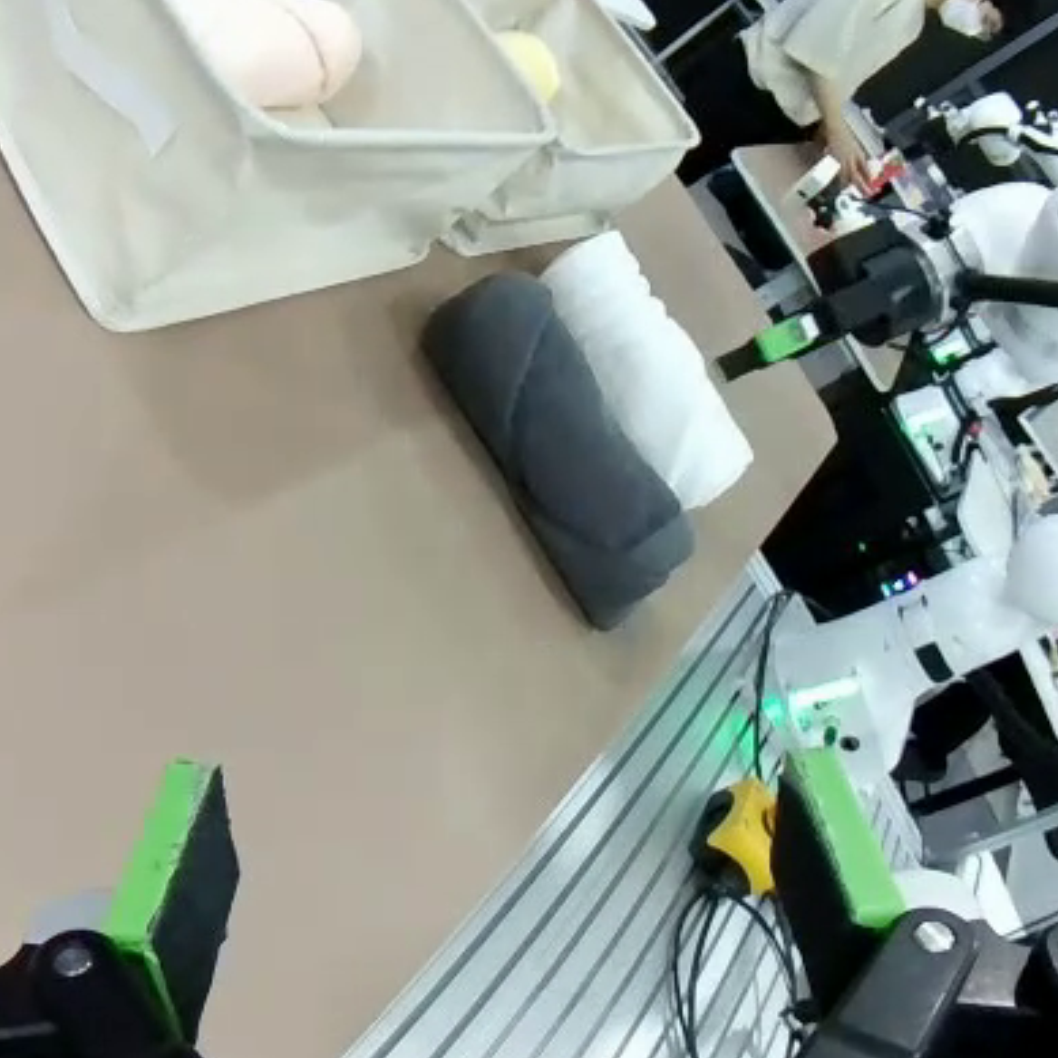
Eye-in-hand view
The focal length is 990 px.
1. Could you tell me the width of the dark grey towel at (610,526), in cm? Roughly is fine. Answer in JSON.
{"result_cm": 7}
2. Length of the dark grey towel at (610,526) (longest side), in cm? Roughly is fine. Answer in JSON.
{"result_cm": 21}
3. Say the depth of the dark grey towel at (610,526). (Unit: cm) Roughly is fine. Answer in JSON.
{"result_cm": 56}
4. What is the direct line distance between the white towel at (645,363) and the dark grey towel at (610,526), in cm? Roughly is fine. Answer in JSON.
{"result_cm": 17}
